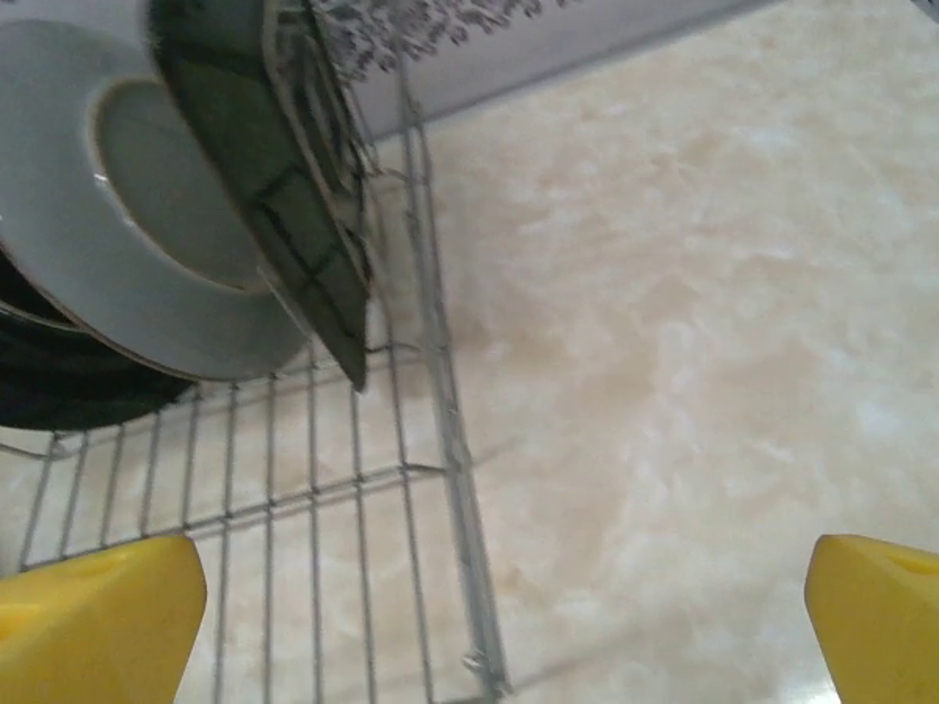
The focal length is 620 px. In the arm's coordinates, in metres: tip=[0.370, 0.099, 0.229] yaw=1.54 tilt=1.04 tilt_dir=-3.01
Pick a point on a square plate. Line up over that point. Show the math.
Square plate: pixel (267, 154)
Spot straight below the gripper: (629, 667)
Error right in the image ≈ -0.100 m
Error up in the image ≈ 0.158 m
Image right, in the arm's axes = (cos(yaw), sin(yaw)) = (cos(1.54), sin(1.54)) = (0.031, 1.000)
Image up, in the arm's axes = (-sin(yaw), cos(yaw)) = (-1.000, 0.031)
Move = error right × image right + error up × image up = -0.100 × (0.031, 1.000) + 0.158 × (-1.000, 0.031) = (-0.161, -0.095) m
Target = tip + move = (0.370, 0.099) + (-0.161, -0.095) = (0.209, 0.004) m
Length of the move = √((-0.161)² + (-0.095)²) = 0.187 m
Lined up already (within 0.02 m)? 0.187 ≥ 0.02, so no
